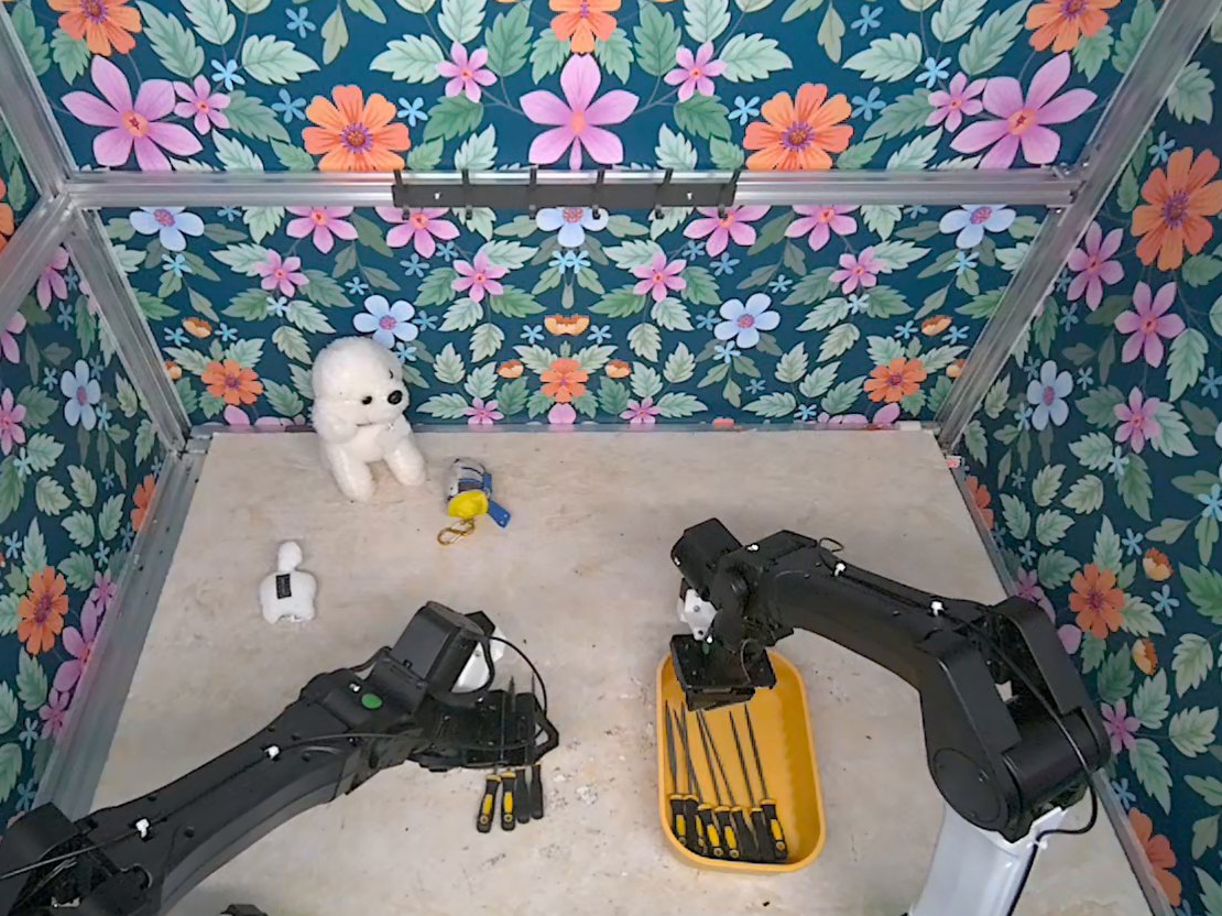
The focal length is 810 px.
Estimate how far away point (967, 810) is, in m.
0.530
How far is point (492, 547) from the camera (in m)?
1.091
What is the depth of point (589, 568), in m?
1.075
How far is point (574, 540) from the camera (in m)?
1.112
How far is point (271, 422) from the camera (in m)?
1.257
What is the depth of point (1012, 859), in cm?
54.9
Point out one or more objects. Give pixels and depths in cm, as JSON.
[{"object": "yellow blue small toy", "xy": [467, 490], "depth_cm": 109.6}, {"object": "white plush seal toy", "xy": [360, 395], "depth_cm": 102.8}]
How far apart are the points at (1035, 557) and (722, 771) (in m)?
0.545
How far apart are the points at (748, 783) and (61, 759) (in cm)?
80.3
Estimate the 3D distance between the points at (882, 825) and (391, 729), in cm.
57.2
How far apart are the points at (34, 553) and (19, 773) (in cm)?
24.8
